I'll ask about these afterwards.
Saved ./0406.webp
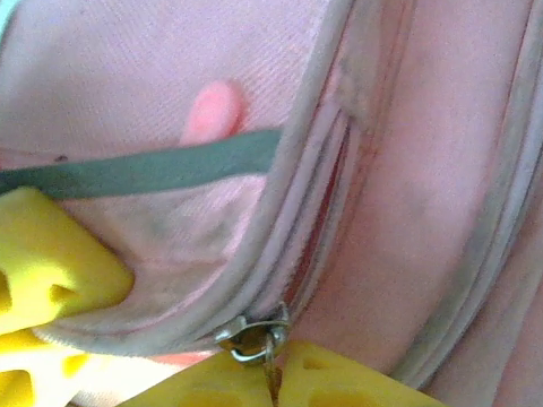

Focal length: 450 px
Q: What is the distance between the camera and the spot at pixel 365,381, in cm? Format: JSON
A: {"value_cm": 7.2}
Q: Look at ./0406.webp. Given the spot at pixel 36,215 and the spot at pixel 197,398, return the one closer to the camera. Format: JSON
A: {"value": "spot at pixel 197,398"}
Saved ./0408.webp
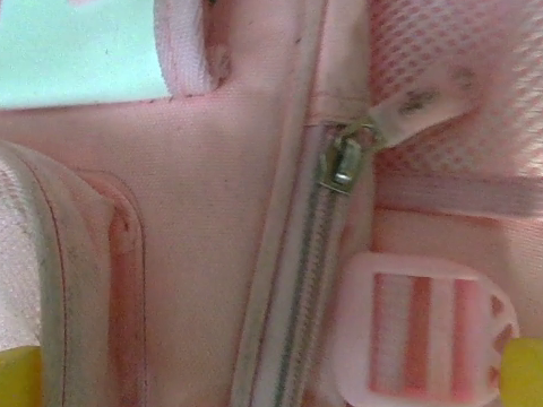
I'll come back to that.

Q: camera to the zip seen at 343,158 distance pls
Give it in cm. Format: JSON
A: {"value_cm": 9.3}
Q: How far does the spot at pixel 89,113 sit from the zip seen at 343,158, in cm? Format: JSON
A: {"value_cm": 7.7}
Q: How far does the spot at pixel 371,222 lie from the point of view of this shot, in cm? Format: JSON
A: {"value_cm": 10.3}
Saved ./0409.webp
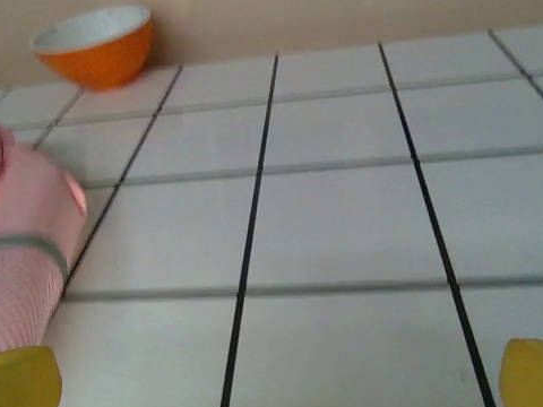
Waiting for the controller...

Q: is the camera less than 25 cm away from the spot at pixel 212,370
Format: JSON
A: {"value": true}
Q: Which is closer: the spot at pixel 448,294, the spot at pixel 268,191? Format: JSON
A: {"value": "spot at pixel 448,294"}
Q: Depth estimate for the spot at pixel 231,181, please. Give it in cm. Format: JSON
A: {"value_cm": 29.4}
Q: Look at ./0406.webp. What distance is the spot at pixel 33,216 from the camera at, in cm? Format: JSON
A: {"value_cm": 10.1}
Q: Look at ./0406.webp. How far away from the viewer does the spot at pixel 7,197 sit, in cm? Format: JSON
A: {"value_cm": 10.3}
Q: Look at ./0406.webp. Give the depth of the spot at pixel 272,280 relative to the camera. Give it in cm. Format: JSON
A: {"value_cm": 8.4}
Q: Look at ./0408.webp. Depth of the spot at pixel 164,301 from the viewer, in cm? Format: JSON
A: {"value_cm": 10.8}
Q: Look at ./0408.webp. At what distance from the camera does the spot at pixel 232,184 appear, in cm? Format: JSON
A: {"value_cm": 10.3}
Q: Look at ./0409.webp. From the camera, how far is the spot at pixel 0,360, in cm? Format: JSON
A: {"value_cm": 8.3}
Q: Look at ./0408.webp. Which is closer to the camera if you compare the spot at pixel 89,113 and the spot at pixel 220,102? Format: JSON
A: {"value": "spot at pixel 220,102"}
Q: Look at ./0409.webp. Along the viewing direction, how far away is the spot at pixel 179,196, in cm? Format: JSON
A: {"value_cm": 28.9}
